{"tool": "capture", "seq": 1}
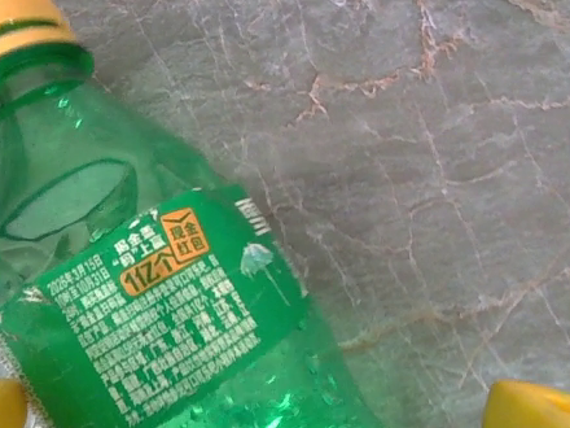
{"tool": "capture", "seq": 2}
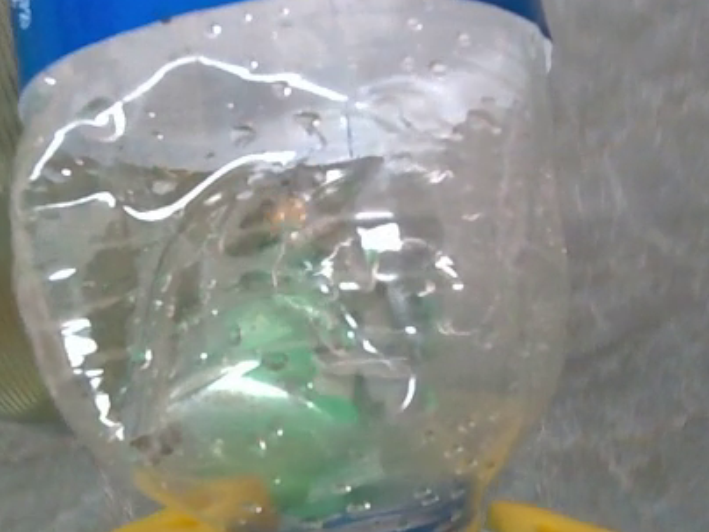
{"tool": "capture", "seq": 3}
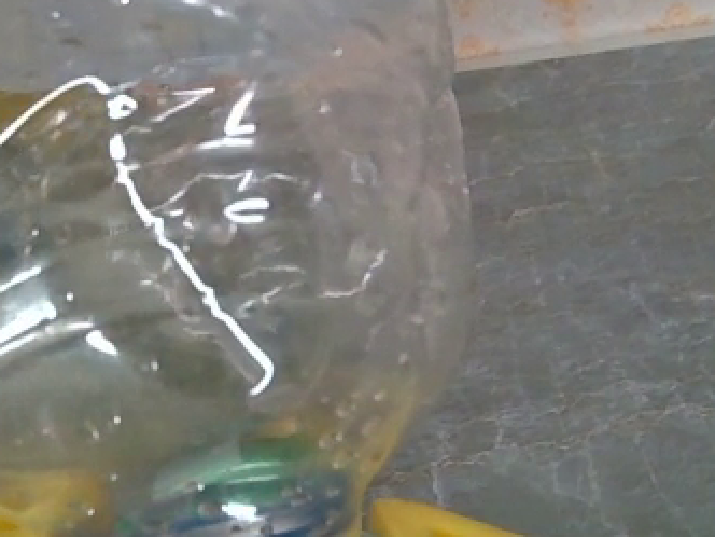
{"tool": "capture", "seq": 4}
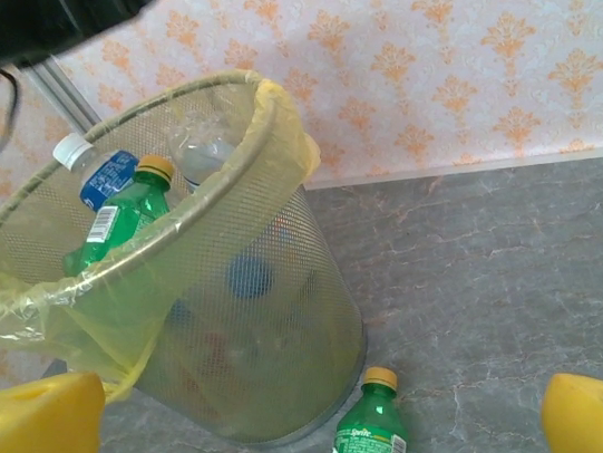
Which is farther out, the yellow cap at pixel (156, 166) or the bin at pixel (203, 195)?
the yellow cap
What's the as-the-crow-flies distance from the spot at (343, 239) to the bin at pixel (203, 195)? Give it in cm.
38.0 cm
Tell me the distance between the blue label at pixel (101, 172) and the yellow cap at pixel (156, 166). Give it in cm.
5.8 cm
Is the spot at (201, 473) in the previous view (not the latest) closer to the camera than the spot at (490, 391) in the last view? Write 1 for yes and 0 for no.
1
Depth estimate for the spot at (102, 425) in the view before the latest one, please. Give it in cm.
6.8 cm
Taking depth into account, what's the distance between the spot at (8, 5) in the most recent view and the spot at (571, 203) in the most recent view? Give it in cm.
54.2 cm
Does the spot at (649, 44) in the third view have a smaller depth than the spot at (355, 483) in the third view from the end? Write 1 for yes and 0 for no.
0
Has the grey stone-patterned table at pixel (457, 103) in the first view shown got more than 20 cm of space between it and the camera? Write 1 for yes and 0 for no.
0
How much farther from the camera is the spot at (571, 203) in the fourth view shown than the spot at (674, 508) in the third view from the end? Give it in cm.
27.8 cm
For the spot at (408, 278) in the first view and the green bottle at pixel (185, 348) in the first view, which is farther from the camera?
the spot at (408, 278) in the first view
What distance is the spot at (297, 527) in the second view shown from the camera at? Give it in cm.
7.0 cm
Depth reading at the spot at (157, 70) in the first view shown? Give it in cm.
14.0 cm
